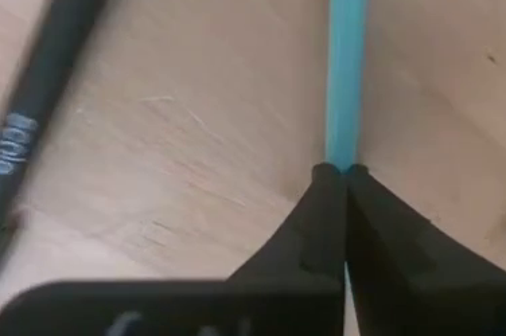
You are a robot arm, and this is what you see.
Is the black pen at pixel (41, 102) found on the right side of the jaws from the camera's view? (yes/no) No.
